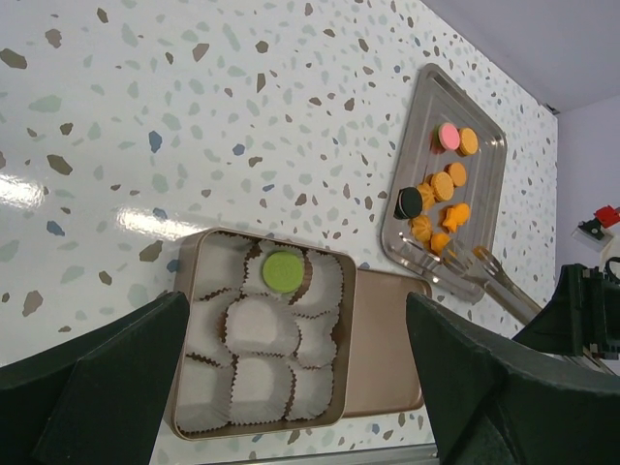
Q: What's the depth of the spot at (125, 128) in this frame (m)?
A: The range from the camera to the spot at (125, 128) is 0.36 meters.
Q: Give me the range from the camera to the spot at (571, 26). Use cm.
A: The camera is separated from the spot at (571, 26) by 68 centimeters.
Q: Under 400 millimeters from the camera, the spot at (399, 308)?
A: No
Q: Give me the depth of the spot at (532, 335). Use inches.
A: The range from the camera to the spot at (532, 335) is 17 inches.
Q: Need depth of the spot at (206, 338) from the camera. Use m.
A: The depth of the spot at (206, 338) is 0.36 meters.
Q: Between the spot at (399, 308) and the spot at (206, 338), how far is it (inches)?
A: The direct distance between the spot at (206, 338) and the spot at (399, 308) works out to 11 inches.
